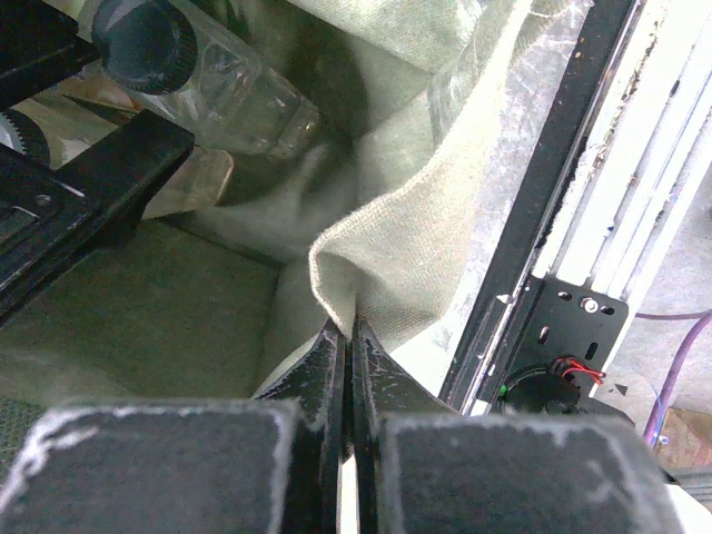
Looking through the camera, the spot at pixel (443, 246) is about 119mm away.
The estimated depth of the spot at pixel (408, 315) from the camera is 144mm.
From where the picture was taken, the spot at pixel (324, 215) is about 339mm away.
